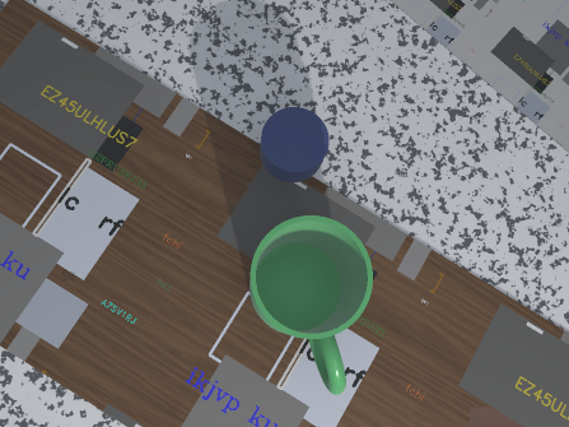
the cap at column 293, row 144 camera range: 38.7 cm
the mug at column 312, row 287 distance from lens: 39.3 cm
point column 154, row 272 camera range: 39.1 cm
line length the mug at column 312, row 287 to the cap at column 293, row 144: 10.2 cm
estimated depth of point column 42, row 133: 40.5 cm
